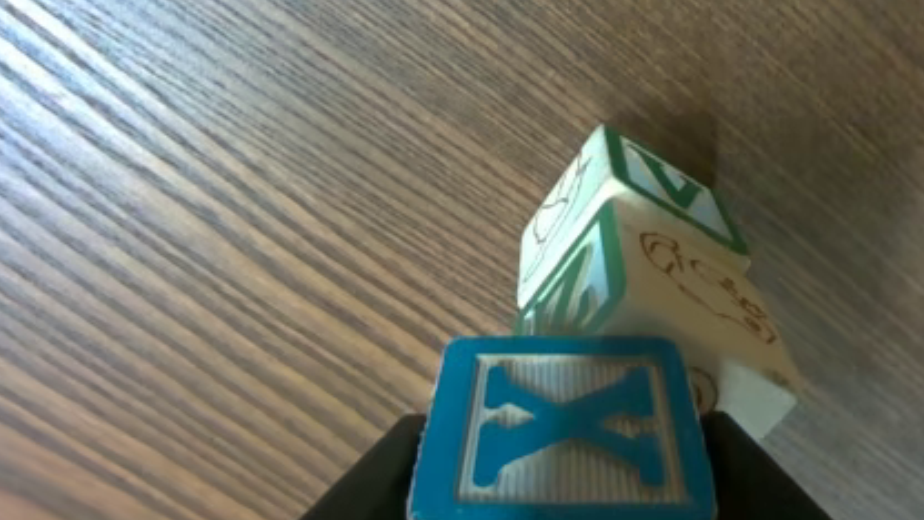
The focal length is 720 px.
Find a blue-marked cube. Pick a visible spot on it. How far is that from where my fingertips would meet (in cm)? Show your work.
Where the fingertips would meet: at (563, 454), depth: about 9.5 cm
Blue-marked cube: at (560, 485), depth: about 7.4 cm
Forward = object depth - fingertip depth = 7.4 - 9.5 = -2.1 cm
Right of the fingertips: about 0.0 cm
Down from the fingertips: about -0.4 cm
Straight-line distance = sqrt(forward^2 + right^2 + down^2) = sqrt((-2.1)^2 + 0.0^2 + (-0.4)^2) = 2.1 cm
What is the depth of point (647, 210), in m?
0.119
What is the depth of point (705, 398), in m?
0.098
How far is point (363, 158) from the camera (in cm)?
14.7
